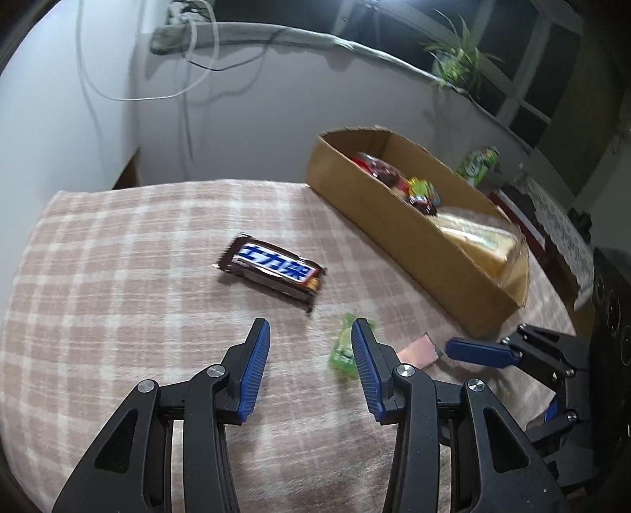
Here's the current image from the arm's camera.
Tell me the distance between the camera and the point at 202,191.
roughly 217 millimeters

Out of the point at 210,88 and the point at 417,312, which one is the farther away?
the point at 210,88

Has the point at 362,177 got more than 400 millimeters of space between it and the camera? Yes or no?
no

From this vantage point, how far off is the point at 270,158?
roughly 619 millimeters

